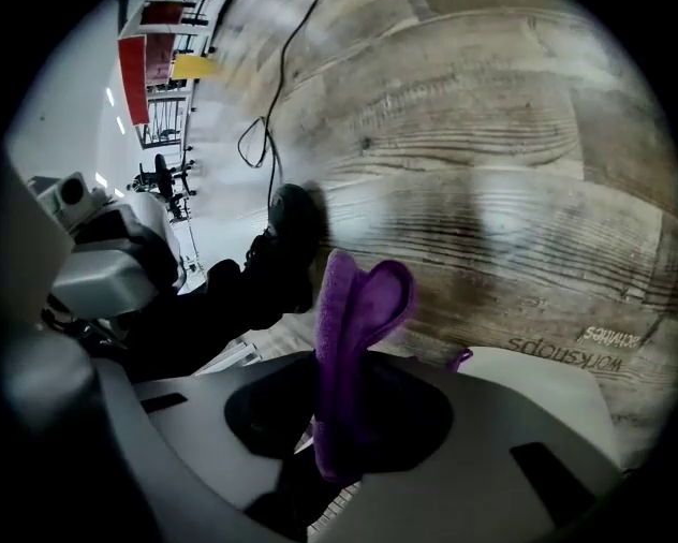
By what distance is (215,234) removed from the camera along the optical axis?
102.5 cm

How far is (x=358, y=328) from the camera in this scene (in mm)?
94

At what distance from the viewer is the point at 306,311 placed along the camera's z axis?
1.210ft

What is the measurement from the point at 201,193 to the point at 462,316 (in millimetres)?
1954

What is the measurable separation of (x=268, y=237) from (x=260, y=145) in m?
0.267

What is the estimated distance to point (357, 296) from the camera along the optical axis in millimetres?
100

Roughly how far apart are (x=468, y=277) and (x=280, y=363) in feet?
0.598

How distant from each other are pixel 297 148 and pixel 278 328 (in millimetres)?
599

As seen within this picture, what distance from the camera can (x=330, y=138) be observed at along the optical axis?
0.194 metres

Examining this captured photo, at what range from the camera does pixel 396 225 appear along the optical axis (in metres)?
0.181

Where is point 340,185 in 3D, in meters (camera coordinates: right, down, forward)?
(0.002, -0.122, 0.214)

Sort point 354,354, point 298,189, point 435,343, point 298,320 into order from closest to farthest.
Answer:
point 354,354 → point 435,343 → point 298,189 → point 298,320

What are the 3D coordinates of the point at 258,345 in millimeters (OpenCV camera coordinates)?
(-632, 574, 1129)

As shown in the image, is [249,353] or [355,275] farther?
[249,353]

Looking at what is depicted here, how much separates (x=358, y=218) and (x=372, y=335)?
0.538ft

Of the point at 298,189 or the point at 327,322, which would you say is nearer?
the point at 327,322

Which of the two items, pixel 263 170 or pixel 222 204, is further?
pixel 222 204

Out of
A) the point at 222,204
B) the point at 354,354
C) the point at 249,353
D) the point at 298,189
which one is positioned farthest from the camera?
the point at 249,353

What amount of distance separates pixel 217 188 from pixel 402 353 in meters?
1.041

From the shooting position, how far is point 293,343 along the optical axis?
547mm

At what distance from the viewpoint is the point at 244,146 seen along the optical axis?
36.8 centimetres

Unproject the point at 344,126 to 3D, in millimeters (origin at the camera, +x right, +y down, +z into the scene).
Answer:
(8, -193, 173)

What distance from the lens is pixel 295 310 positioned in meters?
0.349
